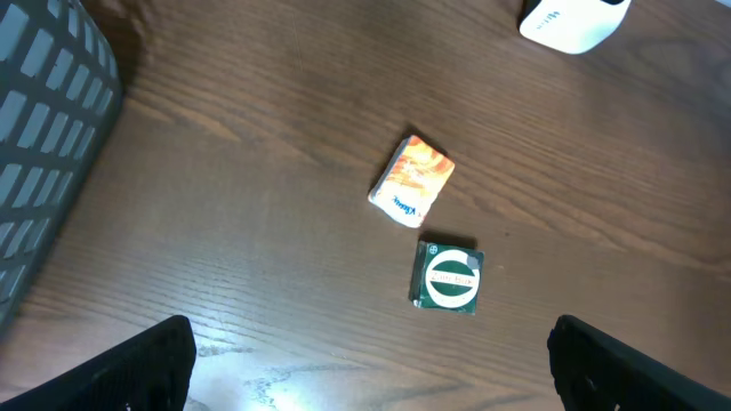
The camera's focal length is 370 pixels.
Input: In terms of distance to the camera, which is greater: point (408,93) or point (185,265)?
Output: point (408,93)
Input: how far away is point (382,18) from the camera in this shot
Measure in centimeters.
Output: 37.5 centimeters
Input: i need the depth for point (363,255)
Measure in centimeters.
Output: 36.4 centimeters
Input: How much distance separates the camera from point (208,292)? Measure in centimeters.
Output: 33.2 centimeters
